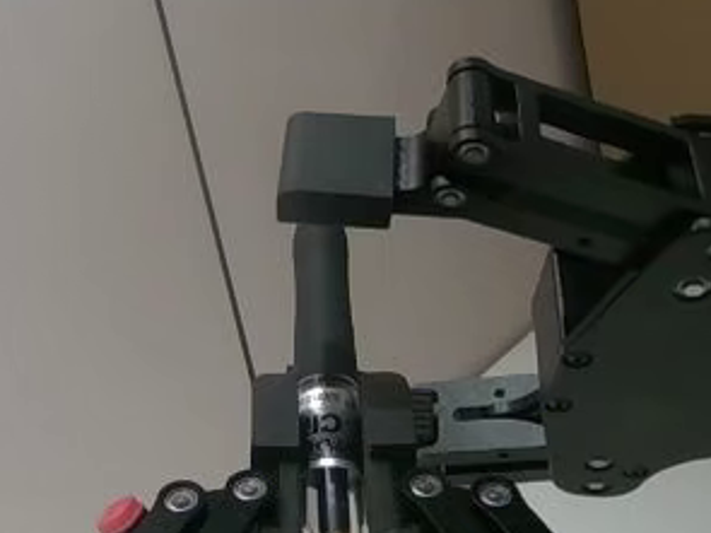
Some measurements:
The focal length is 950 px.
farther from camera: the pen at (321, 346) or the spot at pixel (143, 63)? spot at pixel (143, 63)
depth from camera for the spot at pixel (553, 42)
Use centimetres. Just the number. 81.5
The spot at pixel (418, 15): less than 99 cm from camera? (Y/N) Y.
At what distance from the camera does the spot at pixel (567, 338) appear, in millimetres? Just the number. 166
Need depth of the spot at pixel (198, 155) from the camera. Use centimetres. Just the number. 49.7
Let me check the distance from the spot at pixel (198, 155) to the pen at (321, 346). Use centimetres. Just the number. 34.5
